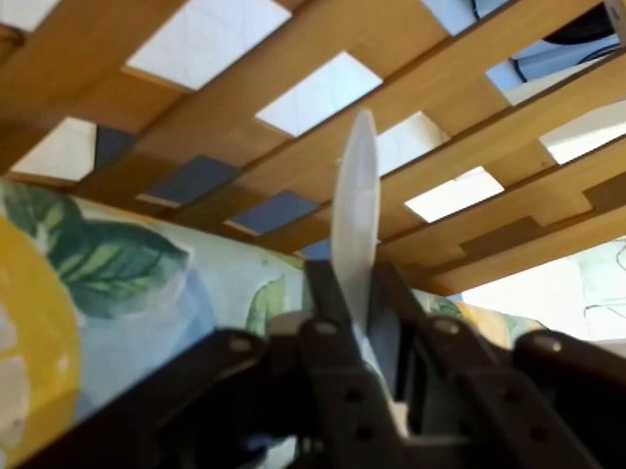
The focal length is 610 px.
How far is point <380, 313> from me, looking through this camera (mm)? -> Maybe 160 millimetres.
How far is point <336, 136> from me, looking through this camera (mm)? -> Maybe 233 millimetres.
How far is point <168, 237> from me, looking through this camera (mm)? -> Maybe 173 millimetres.
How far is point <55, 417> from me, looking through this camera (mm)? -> Maybe 130 millimetres.
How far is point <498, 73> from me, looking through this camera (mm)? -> Maybe 251 millimetres.
